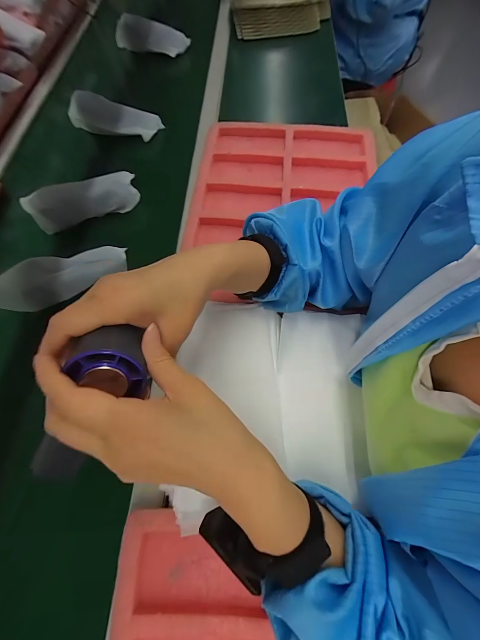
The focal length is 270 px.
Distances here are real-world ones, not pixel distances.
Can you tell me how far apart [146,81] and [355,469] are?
3.697ft

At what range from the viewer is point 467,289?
176mm

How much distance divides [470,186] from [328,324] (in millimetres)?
224

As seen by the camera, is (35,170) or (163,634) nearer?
(163,634)

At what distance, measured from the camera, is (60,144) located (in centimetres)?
77.5

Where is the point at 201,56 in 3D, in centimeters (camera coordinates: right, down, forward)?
(-11.0, -74.9, 76.9)

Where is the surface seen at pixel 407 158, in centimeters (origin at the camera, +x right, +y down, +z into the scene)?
(15.0, -14.5, 24.2)

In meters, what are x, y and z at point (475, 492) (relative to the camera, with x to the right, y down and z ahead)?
(0.135, 0.099, 0.155)

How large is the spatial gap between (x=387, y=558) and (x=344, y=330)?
0.783ft

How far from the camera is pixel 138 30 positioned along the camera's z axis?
687 mm

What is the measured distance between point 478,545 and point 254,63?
3.539ft

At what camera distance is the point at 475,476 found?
15.8 centimetres

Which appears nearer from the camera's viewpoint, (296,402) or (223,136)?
(296,402)

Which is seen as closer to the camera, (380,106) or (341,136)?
(341,136)

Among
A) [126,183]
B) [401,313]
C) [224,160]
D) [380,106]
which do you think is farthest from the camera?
[380,106]

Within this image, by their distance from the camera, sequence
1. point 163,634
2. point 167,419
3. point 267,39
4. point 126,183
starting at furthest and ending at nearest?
1. point 267,39
2. point 126,183
3. point 163,634
4. point 167,419

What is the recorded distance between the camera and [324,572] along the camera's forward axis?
0.20 m

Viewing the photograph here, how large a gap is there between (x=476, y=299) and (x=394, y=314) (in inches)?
2.07

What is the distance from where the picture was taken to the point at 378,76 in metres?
1.08

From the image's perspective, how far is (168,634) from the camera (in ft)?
0.86

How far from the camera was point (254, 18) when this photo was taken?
74.8cm

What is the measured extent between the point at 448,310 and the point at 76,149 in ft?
2.80

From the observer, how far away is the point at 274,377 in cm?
34.9
